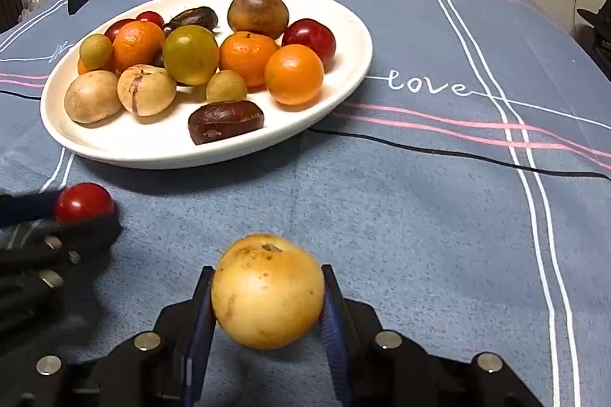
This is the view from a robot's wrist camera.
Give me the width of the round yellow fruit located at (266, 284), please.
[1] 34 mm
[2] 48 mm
1
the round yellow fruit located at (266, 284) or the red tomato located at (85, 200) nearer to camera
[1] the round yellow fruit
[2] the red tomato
1
